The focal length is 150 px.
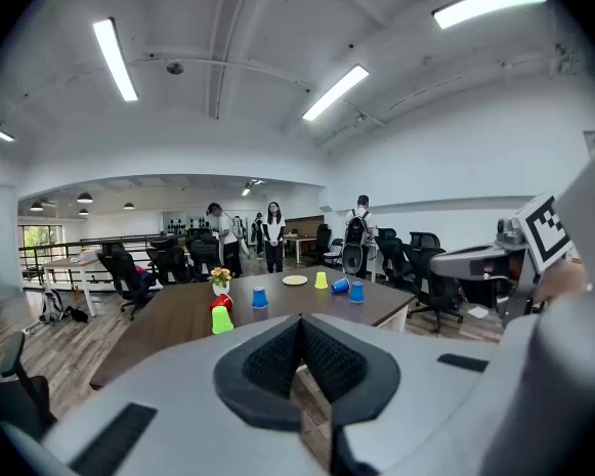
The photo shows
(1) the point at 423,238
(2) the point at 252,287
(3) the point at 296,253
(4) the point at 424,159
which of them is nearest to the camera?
(2) the point at 252,287

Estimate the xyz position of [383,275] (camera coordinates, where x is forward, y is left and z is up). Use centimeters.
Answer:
(275.1, -167.5, -74.4)

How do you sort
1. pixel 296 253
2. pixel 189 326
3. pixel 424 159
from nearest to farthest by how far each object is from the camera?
pixel 189 326, pixel 424 159, pixel 296 253

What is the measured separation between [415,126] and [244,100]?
9.756ft

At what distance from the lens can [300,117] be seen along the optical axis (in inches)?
96.27

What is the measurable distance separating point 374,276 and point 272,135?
11.419ft

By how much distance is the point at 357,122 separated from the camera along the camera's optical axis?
2.202 metres

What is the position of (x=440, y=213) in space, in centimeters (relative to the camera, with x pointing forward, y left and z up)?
(176.7, -209.7, 35.3)

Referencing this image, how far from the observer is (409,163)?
2036mm

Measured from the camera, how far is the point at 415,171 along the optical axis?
197.8 cm

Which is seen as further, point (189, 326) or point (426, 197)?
point (426, 197)

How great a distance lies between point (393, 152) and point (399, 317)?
108.18 inches

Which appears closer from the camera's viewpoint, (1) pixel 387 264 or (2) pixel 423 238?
(2) pixel 423 238

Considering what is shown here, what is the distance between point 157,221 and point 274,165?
4.117m

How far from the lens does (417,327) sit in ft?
4.087

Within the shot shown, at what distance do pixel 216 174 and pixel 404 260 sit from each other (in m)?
3.438

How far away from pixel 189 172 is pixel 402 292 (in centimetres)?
329.0

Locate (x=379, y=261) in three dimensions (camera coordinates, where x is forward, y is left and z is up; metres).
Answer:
(2.641, -1.508, -0.438)

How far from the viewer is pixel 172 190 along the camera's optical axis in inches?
155.87

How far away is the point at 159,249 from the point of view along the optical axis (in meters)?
1.497

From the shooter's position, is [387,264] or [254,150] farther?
[254,150]

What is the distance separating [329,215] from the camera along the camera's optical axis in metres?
3.899

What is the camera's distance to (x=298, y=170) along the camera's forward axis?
10.908 feet
